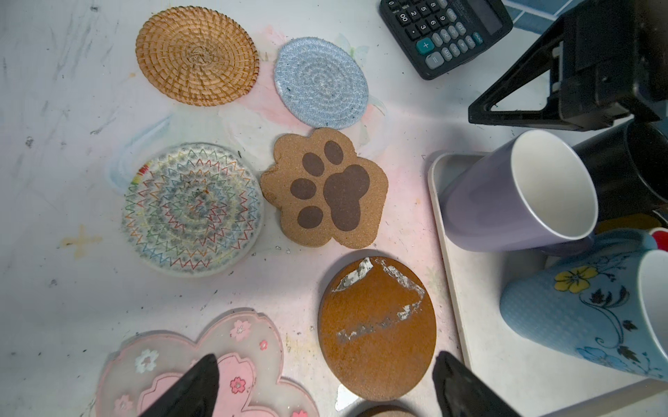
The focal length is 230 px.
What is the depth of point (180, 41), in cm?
21.9
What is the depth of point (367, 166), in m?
0.244
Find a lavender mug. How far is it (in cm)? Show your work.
Location: (506, 202)
Edges: (508, 142), (527, 248)
Size in pixels = sqrt((527 - 508)^2 + (248 - 142)^2) = 108 px
Actual size: about 8.7 cm
Depth = focal length * actual size / size in pixels = 230 * 8.7 / 108 = 18.5 cm
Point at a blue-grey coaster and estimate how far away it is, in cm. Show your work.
Location: (322, 77)
Edges: (274, 79), (367, 86)
Size in pixels = sqrt((367 - 274)^2 + (86 - 79)^2) = 93 px
Actual size: about 10.5 cm
Depth = focal length * actual size / size in pixels = 230 * 10.5 / 93 = 26.0 cm
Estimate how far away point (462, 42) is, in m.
0.301
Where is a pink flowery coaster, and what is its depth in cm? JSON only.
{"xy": [245, 335], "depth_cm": 18.1}
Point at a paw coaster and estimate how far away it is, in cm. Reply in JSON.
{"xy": [325, 188], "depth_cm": 22.5}
